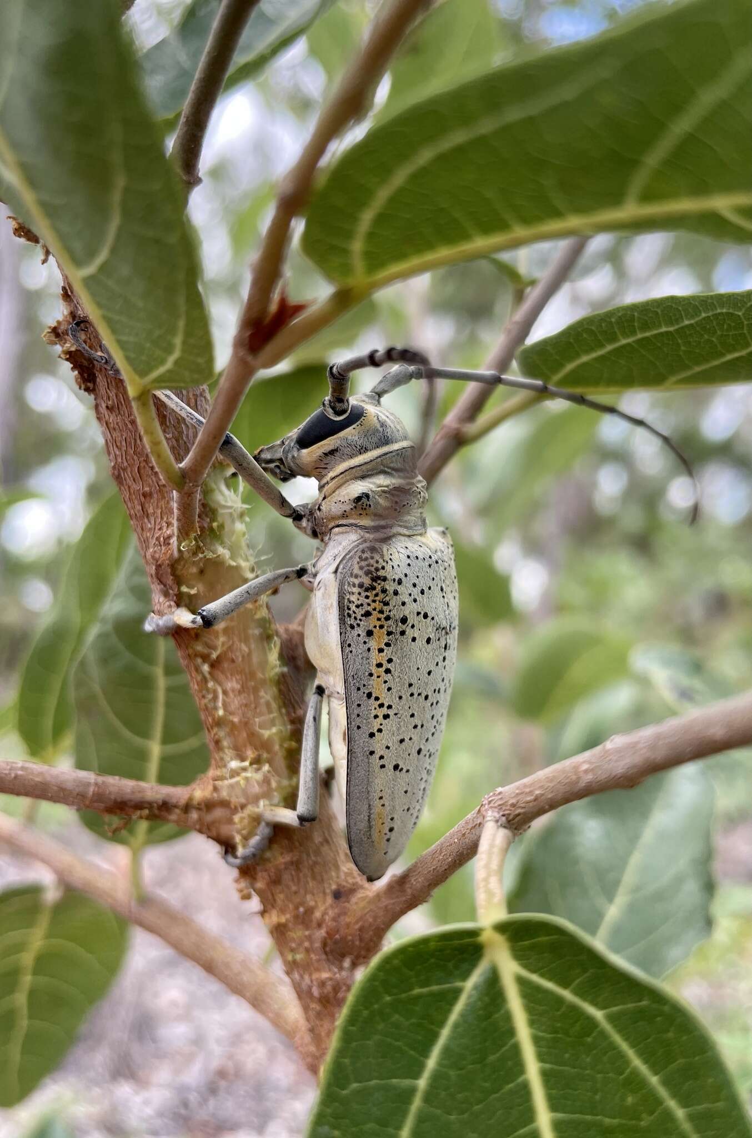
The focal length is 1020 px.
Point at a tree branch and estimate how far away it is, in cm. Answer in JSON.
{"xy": [500, 360], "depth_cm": 10.3}
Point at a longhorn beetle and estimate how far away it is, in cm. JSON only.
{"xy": [365, 600], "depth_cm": 10.5}
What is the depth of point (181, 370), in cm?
6.3
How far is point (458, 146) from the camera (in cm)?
5.6
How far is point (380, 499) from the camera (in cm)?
11.3
